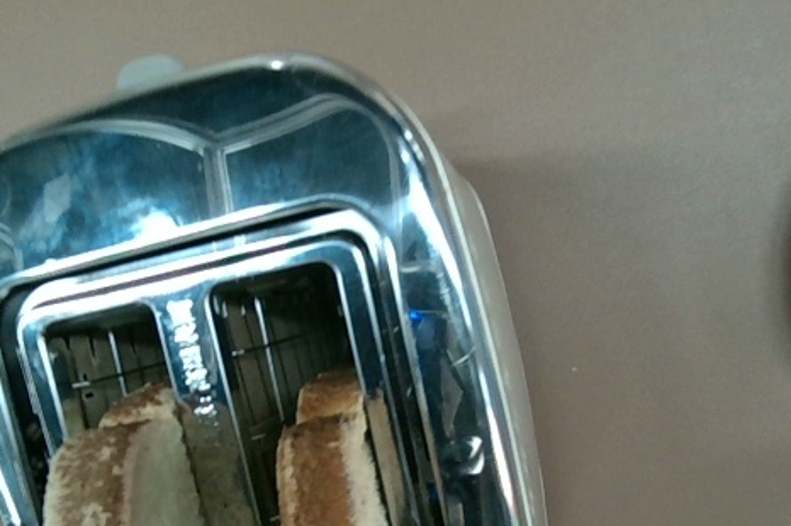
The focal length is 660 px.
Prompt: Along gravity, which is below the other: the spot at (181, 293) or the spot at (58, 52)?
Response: the spot at (58, 52)

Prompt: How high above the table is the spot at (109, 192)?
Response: approximately 7.2 inches

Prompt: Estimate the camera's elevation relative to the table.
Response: approximately 13.5 inches

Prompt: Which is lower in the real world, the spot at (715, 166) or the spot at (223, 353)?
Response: the spot at (715, 166)

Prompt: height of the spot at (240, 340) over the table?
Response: approximately 6.8 inches

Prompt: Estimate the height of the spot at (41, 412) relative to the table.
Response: approximately 7.1 inches

